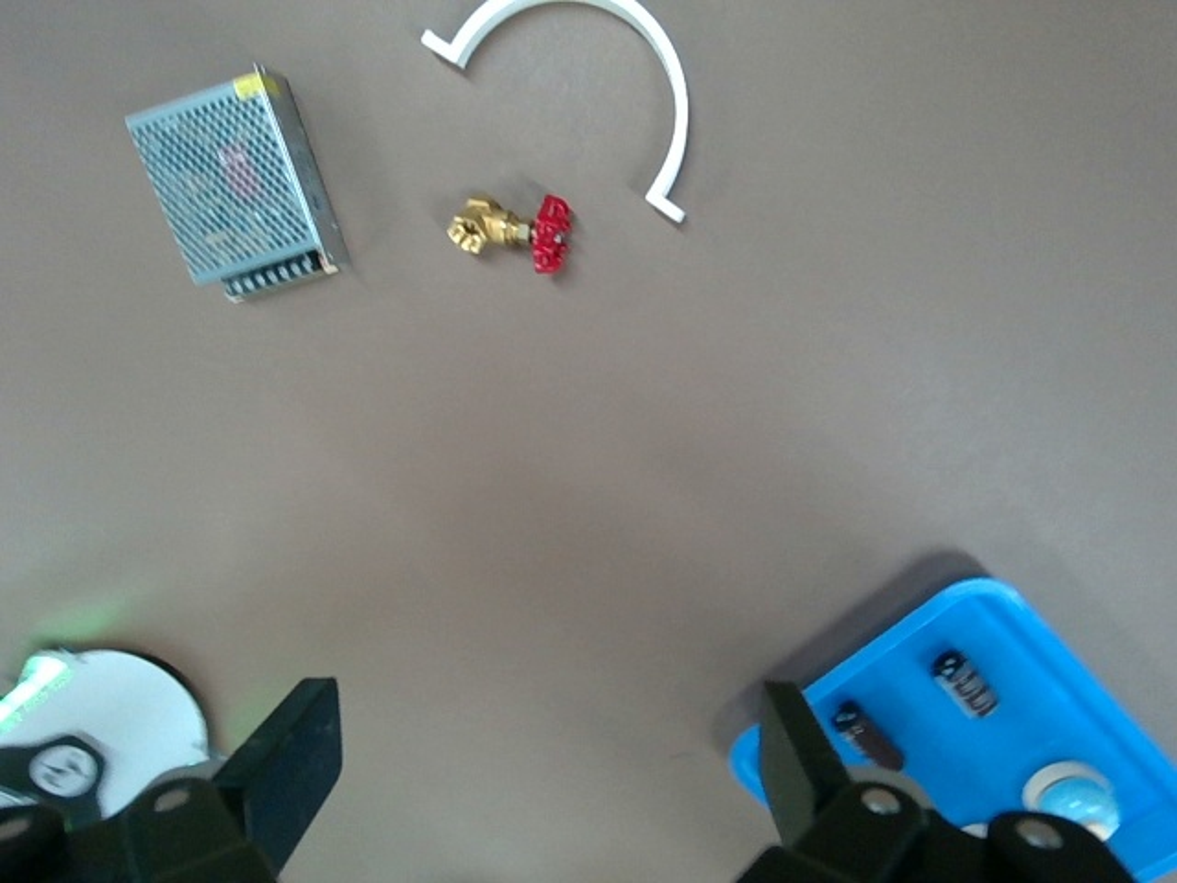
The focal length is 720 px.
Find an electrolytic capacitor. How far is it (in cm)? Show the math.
Pixel: (953, 672)
Endpoints: (940, 657), (990, 711)
Size in the image = √((990 − 940)² + (711 − 657)²) = 74 px
Actual size ≈ 5.5 cm
Depth = focal length × actual size ÷ size in the image = 720 × 5.5 ÷ 74 = 53.5 cm
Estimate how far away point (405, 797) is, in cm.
65.5
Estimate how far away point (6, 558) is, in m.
0.609
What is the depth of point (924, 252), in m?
0.483
